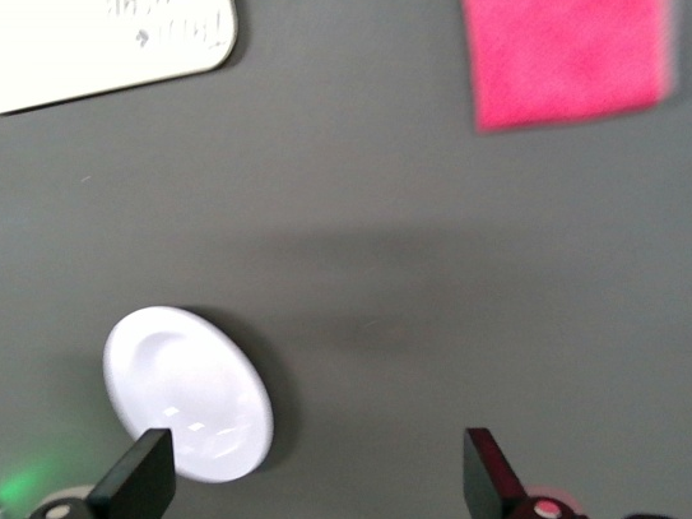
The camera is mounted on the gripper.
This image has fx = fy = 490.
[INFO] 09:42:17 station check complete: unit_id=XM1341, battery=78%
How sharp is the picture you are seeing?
Rather soft and slightly blurry

Which is the more faraway one, the plate at <189, 394> or pixel <653, 486>?
Comparing pixel <653, 486> and the plate at <189, 394>, the more distant object is the plate at <189, 394>.

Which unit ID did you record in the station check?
XM1341

Does pixel <22, 369> appear deeper in the image than pixel <279, 236>? (yes/no)
yes

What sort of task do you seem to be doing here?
Probably picking up or moving tabletop items

What is the depth value of pixel <143, 328> (cm)?
Relative to the camera, pixel <143, 328> sits at a depth of 53.9 cm.

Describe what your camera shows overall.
A plain grey surface holds a glossy white dish at the lower left, close to one of the dark gripper fingers. A bright pink cloth-like item lies at the upper right, and part of a white object with rounded corners and some lettering shows at the upper left. A faint green glow is visible in the bottom left corner.

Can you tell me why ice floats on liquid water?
Ice floats because it is less dense than liquid water.

